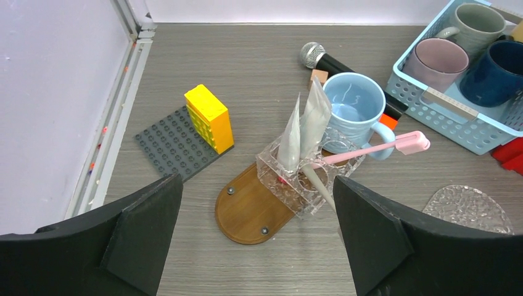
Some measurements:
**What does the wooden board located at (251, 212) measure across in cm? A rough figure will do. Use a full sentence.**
To fit around the wooden board located at (251, 212), the fingers should spread 9 centimetres.

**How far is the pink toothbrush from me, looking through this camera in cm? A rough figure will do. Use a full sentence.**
Relative to the camera, the pink toothbrush sits at a depth of 26 centimetres.

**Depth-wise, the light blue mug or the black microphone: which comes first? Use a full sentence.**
Of the light blue mug and the black microphone, the shallower in depth is the light blue mug.

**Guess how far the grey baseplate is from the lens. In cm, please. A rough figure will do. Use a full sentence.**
The grey baseplate lies at roughly 45 centimetres from the camera.

